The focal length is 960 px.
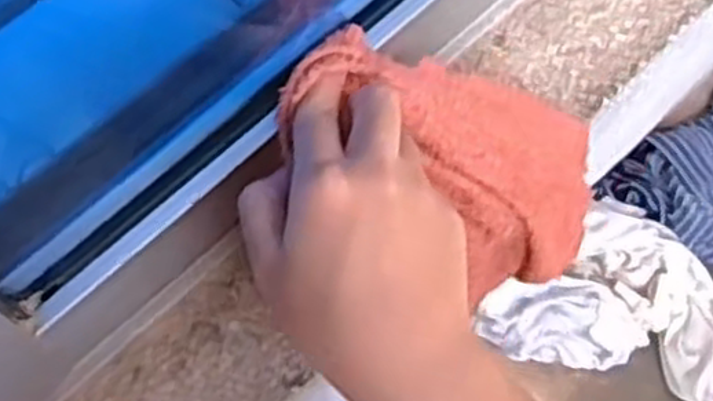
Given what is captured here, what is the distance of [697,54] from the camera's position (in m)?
1.467

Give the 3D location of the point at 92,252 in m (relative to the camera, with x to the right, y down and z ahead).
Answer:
(-0.098, 0.020, 0.356)

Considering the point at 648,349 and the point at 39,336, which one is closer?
the point at 39,336

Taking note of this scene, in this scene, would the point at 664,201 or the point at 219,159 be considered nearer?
the point at 219,159

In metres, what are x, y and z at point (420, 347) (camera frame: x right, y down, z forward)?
(0.021, 0.049, 0.324)

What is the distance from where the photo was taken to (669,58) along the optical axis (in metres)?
1.447

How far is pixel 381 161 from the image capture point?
34.0 cm

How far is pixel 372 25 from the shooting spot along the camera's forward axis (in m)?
0.397

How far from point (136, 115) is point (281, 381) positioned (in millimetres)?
140

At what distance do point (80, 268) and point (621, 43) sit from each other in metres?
0.307

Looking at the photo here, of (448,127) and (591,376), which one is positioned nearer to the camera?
(448,127)

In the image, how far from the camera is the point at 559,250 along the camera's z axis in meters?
0.523

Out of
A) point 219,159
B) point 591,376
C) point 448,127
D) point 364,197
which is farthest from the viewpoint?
point 591,376

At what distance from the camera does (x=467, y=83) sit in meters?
0.432

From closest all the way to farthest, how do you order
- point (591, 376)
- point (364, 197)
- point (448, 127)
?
point (364, 197)
point (448, 127)
point (591, 376)

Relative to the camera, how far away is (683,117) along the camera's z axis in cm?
150.3

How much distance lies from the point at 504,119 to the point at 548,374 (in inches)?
38.58

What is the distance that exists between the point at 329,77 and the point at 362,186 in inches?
2.27

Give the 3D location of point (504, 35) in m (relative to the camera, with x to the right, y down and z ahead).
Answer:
(0.077, -0.086, 0.504)

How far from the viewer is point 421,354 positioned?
1.063 ft

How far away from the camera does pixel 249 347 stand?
0.439 meters

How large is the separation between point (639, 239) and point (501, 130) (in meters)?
0.995

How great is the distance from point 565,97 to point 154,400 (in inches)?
9.92
